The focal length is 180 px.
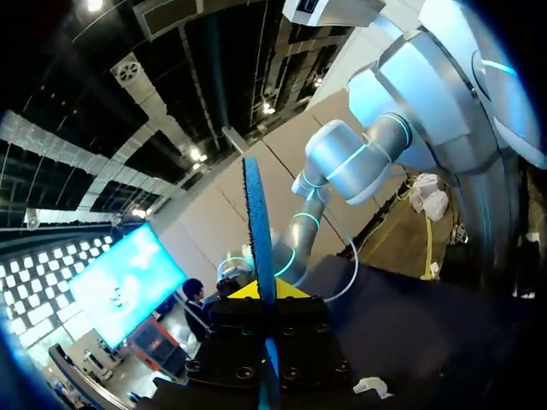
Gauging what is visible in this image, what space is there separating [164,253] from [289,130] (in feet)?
6.478

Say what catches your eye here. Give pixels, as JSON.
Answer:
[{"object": "insole", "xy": [255, 221]}]

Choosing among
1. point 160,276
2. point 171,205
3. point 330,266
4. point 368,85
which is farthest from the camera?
point 171,205

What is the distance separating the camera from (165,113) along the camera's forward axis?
13.694 feet

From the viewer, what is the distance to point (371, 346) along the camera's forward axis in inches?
13.80

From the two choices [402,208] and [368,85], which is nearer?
[368,85]

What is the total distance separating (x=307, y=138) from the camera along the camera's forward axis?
7.000ft

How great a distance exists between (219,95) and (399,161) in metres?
6.485

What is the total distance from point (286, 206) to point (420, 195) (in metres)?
1.709

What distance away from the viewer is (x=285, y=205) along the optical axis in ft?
7.171

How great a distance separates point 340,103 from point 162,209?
31.008 ft

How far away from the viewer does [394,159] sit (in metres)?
0.367

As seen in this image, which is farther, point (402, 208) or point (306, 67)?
point (306, 67)

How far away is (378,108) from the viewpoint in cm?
40.4

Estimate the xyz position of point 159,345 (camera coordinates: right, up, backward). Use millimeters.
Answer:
(-1844, -2237, -1881)

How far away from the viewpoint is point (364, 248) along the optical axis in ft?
6.827

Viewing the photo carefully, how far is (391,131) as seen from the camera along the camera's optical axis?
35.6 centimetres

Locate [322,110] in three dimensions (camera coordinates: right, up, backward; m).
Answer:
(0.691, 1.344, -2.137)
